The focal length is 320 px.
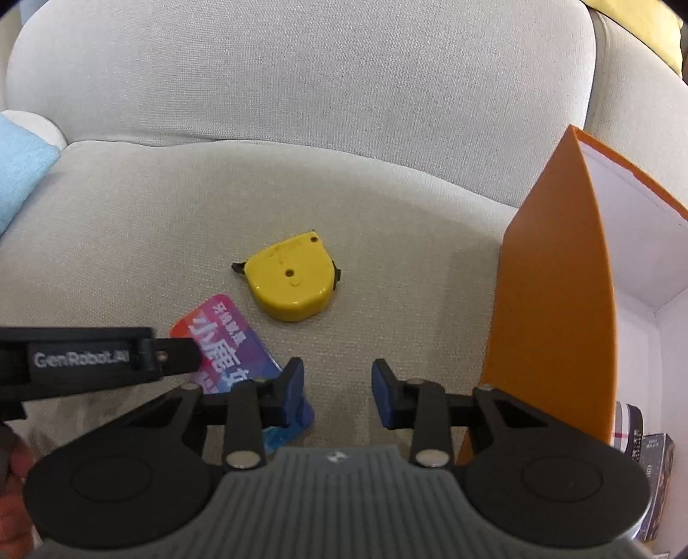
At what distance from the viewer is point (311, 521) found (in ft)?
0.134

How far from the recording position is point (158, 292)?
0.225 m

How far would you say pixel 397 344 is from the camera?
217mm

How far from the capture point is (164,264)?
239 mm

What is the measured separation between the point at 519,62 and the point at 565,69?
61 millimetres

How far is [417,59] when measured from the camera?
0.252 m

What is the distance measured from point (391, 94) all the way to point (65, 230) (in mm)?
374

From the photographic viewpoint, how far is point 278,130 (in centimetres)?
31.9

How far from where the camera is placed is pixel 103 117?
32.1 centimetres

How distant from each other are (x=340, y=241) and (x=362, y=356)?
100 millimetres

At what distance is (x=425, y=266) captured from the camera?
0.256m

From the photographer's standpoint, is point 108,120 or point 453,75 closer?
point 453,75

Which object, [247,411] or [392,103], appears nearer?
[247,411]

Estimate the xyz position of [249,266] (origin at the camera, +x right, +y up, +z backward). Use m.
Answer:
(-0.057, 0.013, -0.205)

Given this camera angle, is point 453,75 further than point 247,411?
Yes

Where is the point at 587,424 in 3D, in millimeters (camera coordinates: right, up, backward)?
(77, -42, -70)

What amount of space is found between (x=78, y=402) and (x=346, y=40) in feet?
1.286

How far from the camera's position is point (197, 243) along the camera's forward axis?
25.3 centimetres

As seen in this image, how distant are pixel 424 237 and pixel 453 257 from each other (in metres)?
0.031

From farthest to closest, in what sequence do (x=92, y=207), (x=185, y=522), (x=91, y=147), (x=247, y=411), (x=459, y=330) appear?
(x=91, y=147) > (x=92, y=207) > (x=459, y=330) > (x=247, y=411) > (x=185, y=522)

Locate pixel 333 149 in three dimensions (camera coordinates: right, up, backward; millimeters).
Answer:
(-3, 146, -324)

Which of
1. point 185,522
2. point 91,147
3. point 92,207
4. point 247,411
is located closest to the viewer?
point 185,522

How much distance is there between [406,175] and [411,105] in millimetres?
73
